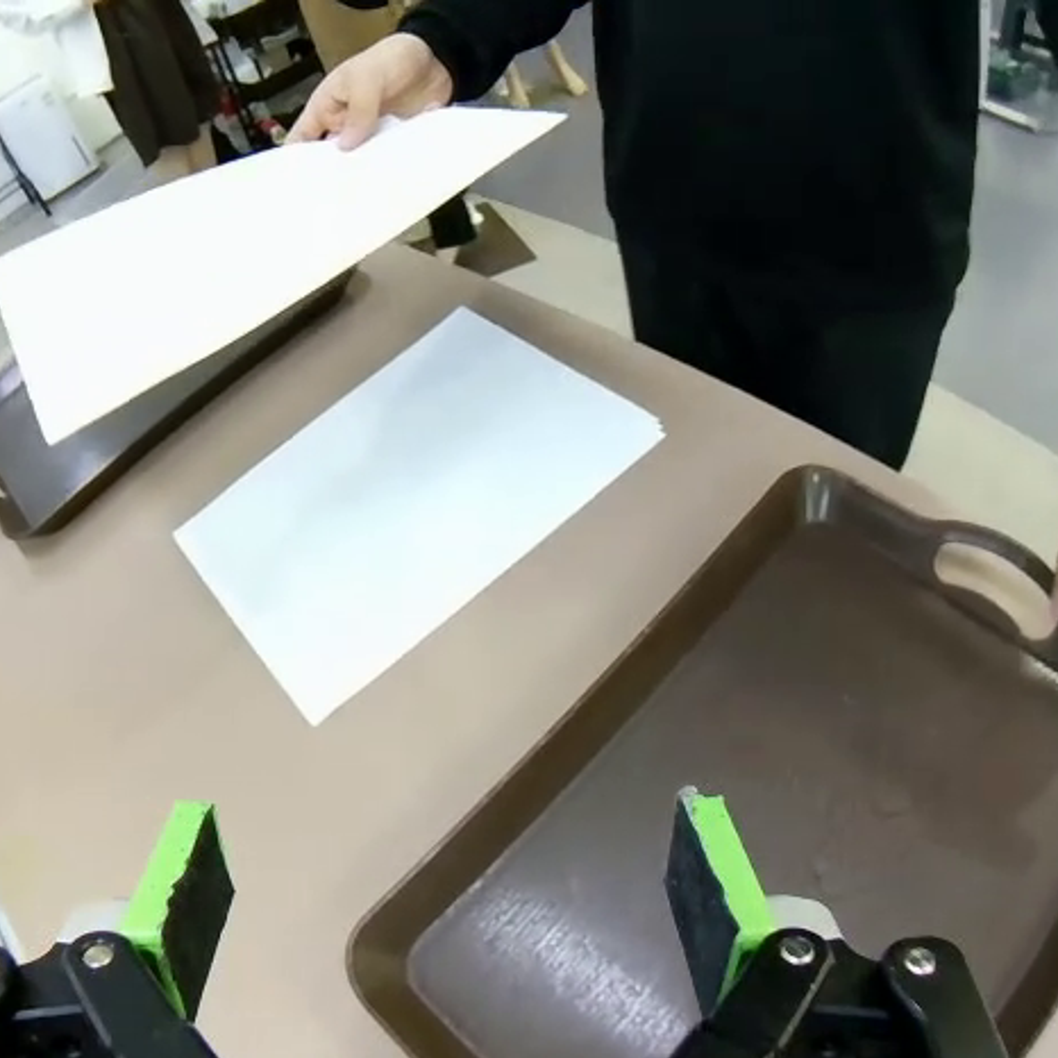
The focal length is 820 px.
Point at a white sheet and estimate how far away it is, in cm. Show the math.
Pixel: (375, 523)
Edge pixels: (242, 630), (568, 369)
Size in pixels = √((568 − 242)² + (630 − 369)²) = 418 px
Real size ≈ 29.7 cm
Depth = focal length × real size / size in pixels = 820 × 29.7 / 418 = 58.3 cm
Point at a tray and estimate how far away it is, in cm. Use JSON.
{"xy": [909, 766], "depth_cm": 36.6}
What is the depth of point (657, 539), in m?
0.486
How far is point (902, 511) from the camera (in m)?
0.424
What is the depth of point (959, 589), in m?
0.405
